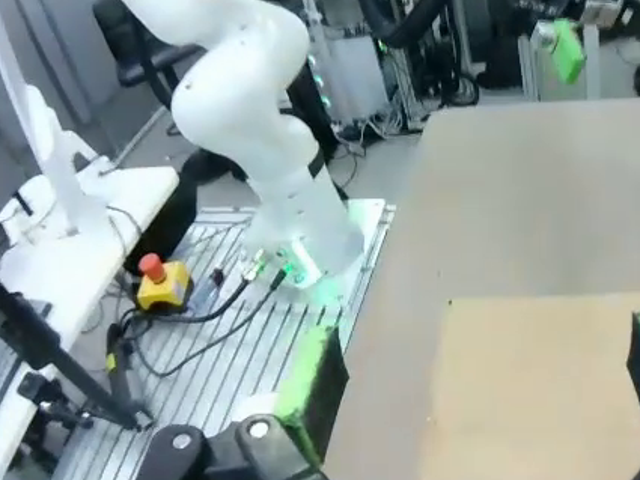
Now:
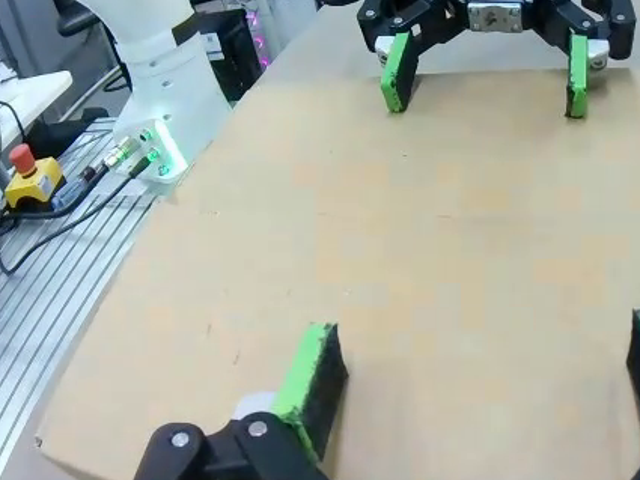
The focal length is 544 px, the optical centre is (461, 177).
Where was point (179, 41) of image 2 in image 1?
[314, 175]
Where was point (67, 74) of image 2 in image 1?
[171, 168]
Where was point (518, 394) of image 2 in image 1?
out of view
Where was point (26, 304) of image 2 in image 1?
[187, 405]
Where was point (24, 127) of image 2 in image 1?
[143, 231]
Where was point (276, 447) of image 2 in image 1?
on the gripper
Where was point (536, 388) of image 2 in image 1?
out of view
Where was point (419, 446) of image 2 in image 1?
out of view
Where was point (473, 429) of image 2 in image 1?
out of view
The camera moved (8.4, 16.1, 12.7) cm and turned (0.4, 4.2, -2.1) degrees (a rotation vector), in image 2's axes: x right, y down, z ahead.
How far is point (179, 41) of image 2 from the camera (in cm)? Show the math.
In image 1: (314, 175)
Lens distortion: too large to triangulate
Depth by eye ≈ 59.3 cm
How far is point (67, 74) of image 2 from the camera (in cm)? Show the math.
In image 1: (171, 168)
Lens distortion: too large to triangulate
Depth by eye ≈ 80.9 cm
